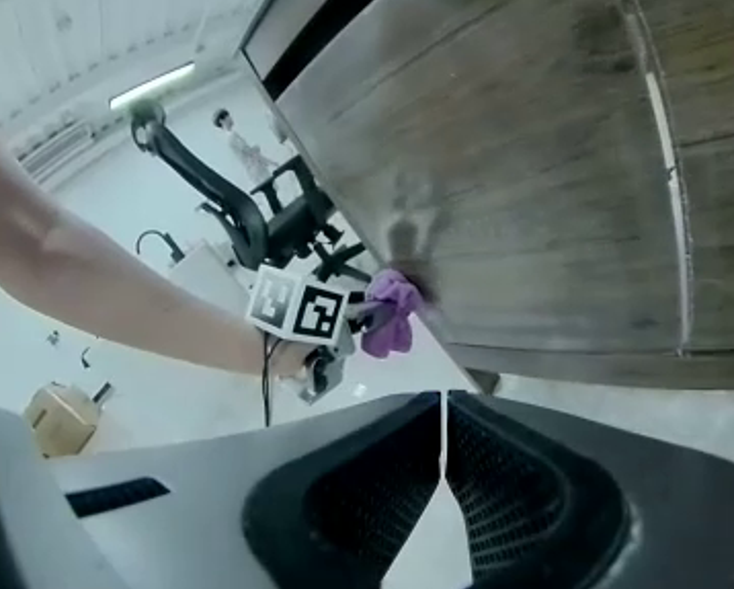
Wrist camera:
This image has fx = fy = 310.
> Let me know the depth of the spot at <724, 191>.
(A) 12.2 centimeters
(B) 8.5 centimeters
A
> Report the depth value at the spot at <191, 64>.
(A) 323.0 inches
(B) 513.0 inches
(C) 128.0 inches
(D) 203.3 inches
C
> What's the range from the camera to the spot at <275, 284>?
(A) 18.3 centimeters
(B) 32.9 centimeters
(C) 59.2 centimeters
B
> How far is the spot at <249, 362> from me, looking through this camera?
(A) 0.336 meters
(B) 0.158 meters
A
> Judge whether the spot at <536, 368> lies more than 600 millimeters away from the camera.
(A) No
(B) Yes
A
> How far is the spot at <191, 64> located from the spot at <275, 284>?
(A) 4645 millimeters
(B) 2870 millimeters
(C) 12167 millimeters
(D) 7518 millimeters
A
